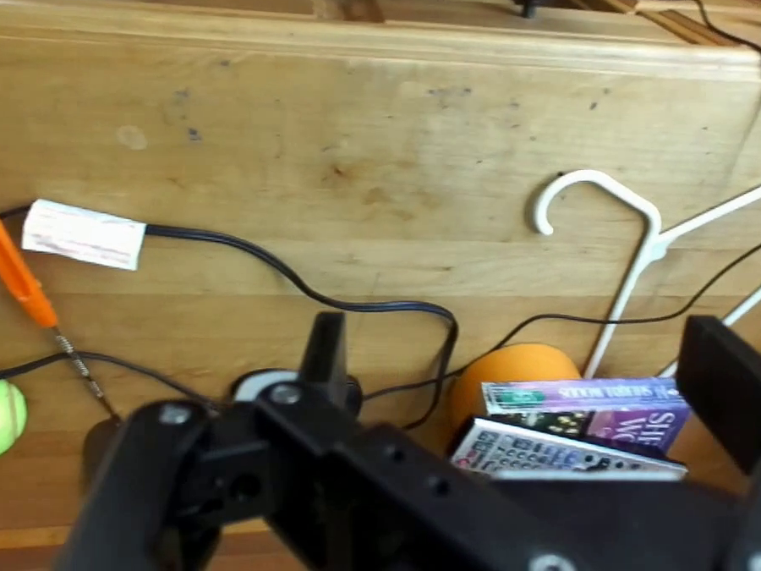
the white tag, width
~1.2 inches
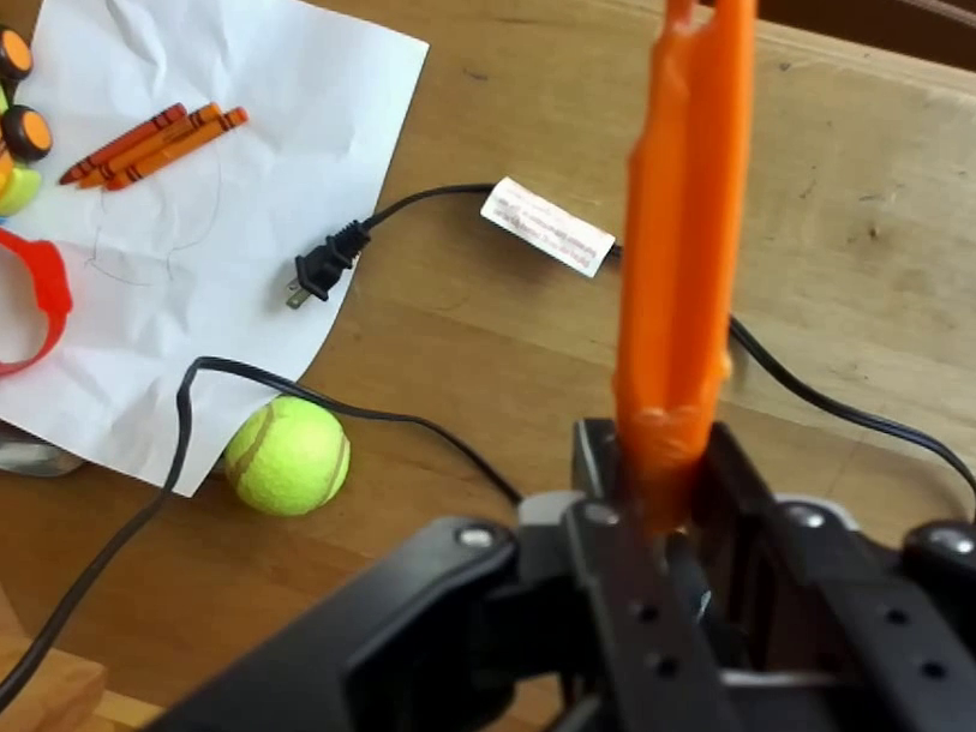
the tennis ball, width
~2.4 inches
